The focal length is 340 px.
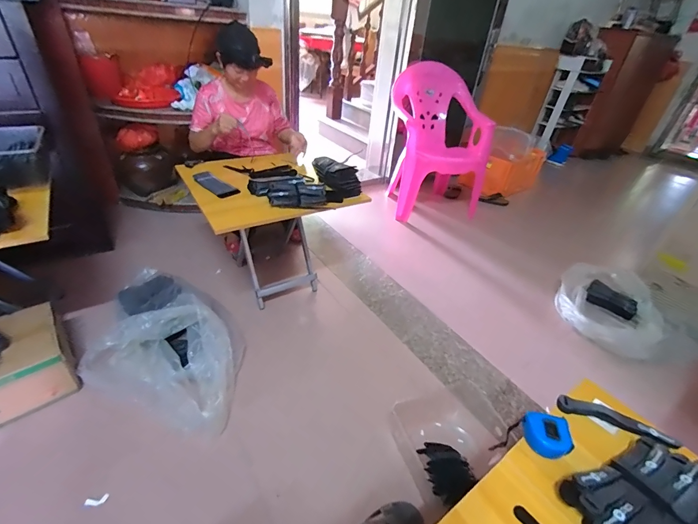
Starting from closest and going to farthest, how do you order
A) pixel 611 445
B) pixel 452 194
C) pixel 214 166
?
pixel 611 445 < pixel 214 166 < pixel 452 194

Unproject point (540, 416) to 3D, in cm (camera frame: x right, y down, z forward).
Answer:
(33.2, 26.7, 59.0)

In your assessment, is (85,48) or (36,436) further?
(85,48)

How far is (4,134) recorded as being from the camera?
121.7 cm

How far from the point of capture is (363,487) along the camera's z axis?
38.99 inches

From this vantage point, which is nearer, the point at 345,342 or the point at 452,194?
the point at 345,342

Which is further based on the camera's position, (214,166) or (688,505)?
(214,166)

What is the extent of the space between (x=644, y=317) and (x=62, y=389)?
7.869 feet

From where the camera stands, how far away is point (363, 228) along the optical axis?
7.950ft

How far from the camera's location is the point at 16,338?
1045mm

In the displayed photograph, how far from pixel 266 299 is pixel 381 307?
0.52 metres

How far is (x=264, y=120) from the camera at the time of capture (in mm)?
1618

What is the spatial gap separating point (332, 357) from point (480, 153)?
1.54 meters

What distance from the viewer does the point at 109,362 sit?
113.1 cm

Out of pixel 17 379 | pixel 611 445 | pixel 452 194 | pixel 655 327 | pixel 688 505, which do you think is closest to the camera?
pixel 688 505

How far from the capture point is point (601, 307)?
1.66 meters

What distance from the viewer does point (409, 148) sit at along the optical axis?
6.845ft

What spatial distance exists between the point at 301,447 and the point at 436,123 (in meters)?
2.12

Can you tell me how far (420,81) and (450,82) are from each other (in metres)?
0.21

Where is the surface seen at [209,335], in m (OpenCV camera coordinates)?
(-0.466, 0.243, 1.134)

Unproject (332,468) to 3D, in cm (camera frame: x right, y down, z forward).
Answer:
(-5.2, 64.0, 105.7)

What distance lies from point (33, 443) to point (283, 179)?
1.13m

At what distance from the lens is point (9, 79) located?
125.8cm
